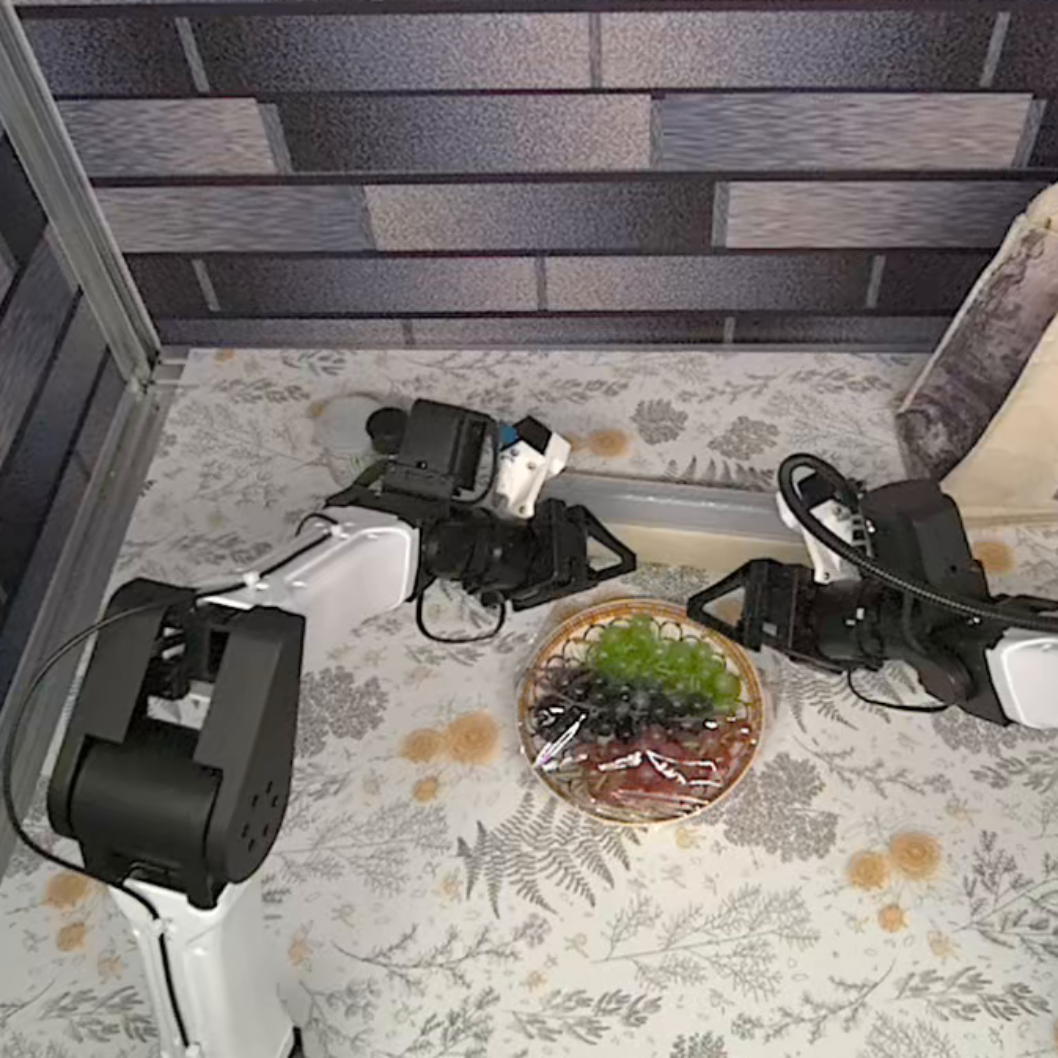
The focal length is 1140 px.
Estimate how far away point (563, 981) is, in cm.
83.2
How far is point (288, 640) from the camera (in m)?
0.53
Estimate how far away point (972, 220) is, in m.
1.15
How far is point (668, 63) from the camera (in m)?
1.02
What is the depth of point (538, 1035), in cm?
80.7
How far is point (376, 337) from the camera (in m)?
1.27
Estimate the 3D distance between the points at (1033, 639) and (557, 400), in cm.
63.3
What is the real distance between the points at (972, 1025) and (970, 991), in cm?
2.3
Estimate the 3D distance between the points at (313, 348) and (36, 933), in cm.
62.9
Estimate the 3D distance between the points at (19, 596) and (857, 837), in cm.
77.4
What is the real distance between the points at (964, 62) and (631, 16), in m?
0.30
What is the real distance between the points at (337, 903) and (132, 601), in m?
0.42
